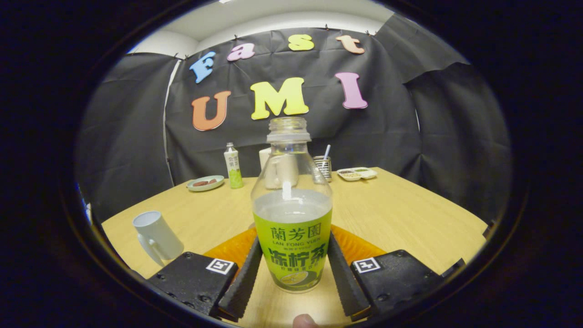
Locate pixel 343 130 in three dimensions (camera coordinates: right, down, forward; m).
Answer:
(0.242, -0.209, 0.691)

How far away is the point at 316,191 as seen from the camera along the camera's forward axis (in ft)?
0.318

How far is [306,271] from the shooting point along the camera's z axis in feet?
0.310

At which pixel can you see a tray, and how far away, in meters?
[357, 173], 0.525 meters

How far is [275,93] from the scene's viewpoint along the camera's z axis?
692mm

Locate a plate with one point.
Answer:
[206, 183]

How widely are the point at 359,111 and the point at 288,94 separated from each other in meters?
0.383

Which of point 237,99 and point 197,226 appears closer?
point 197,226

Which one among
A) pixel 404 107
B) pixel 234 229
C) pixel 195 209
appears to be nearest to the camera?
pixel 234 229

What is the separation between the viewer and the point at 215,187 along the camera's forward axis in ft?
1.867

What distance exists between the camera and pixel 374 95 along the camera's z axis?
62.5 centimetres

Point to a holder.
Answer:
(323, 166)

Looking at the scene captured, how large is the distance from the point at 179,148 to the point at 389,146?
1.344 m

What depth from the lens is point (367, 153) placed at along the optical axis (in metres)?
0.700

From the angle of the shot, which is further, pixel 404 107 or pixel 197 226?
pixel 404 107

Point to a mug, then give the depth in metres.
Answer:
[278, 169], 0.100 metres

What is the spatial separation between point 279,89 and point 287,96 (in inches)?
2.62

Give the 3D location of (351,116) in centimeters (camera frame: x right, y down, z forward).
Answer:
(28.7, -29.2, 67.0)

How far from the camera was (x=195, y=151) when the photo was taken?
78.7 centimetres

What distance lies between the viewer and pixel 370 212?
0.912ft

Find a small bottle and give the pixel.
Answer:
[233,166]

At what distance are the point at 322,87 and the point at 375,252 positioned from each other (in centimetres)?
80.9
